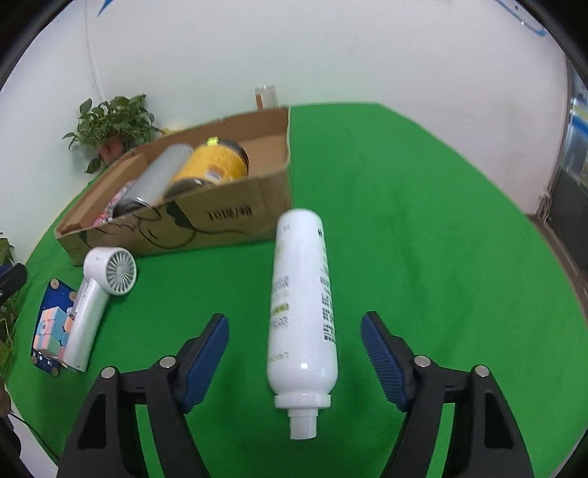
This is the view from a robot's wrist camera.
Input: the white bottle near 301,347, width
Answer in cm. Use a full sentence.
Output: From the image, the width of the white bottle near 301,347 is estimated at 4.1 cm.
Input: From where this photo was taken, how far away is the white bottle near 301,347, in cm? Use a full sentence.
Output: The distance between the lens and the white bottle near 301,347 is 12.2 cm.
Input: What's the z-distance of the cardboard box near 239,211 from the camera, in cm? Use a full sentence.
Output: The distance between the lens and the cardboard box near 239,211 is 21.0 cm.
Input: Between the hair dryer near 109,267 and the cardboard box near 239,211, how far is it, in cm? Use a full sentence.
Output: The 3D distance between the cardboard box near 239,211 and the hair dryer near 109,267 comes to 16.2 cm.
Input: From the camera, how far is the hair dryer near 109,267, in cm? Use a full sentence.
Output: Relative to the camera, the hair dryer near 109,267 sits at a depth of 18.7 cm.
